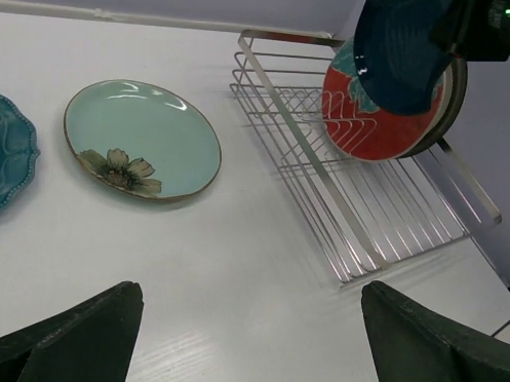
The estimated width of the plate at <138, 138> is 195 millimetres.
Measured from the camera, the closer of the rack at <375, 216> and the plate at <138, 138> is the plate.
